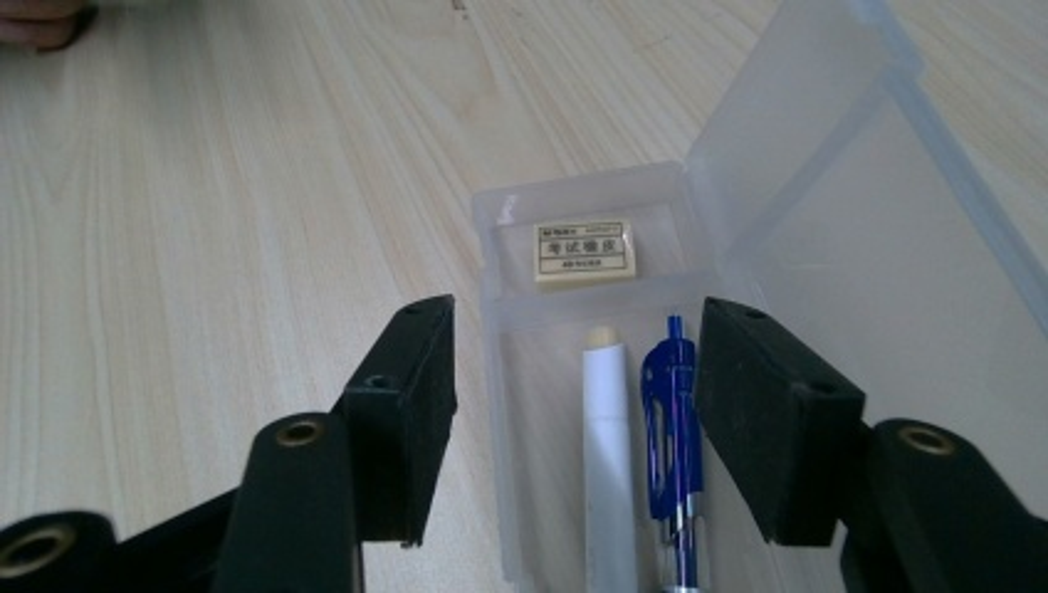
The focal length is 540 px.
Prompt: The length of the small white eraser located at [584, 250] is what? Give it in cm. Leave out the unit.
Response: 3.2

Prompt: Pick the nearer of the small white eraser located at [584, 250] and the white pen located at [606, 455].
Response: white pen

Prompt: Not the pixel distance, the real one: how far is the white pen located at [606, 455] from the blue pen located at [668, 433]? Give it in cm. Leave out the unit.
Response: 1.9

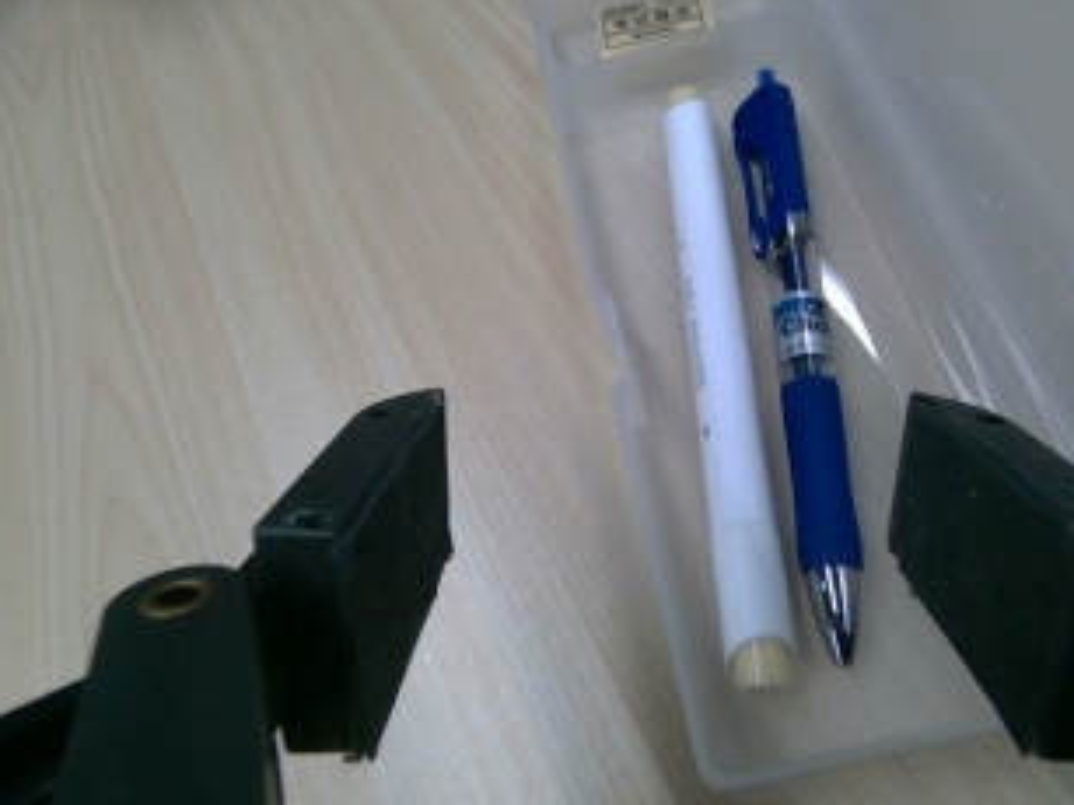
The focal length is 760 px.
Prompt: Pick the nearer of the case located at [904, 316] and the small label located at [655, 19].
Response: case

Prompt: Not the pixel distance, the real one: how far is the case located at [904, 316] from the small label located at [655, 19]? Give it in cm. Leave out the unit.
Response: 11.0

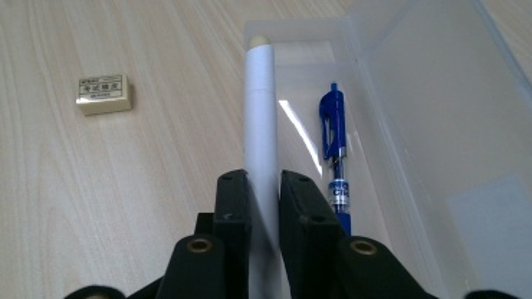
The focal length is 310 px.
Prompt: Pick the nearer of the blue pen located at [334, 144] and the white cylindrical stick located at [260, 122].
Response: white cylindrical stick

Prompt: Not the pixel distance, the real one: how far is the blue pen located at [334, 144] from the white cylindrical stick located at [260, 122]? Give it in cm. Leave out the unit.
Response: 11.4

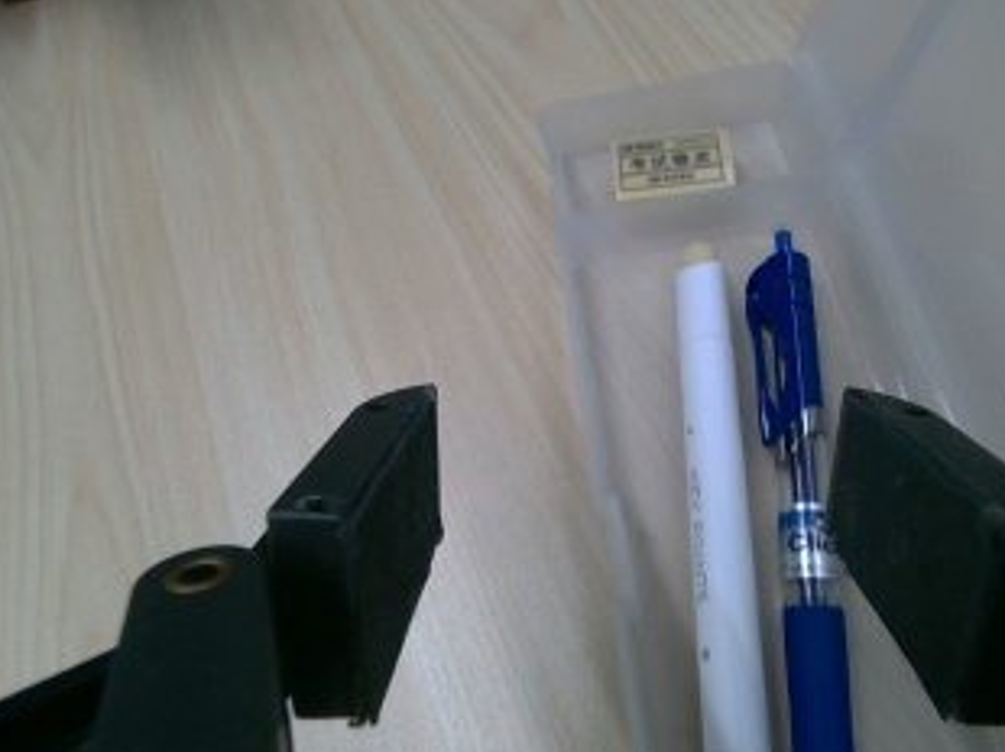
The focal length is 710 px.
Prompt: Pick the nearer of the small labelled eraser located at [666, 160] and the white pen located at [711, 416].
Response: white pen

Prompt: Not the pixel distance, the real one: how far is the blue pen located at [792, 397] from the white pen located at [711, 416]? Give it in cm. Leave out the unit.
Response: 1.9

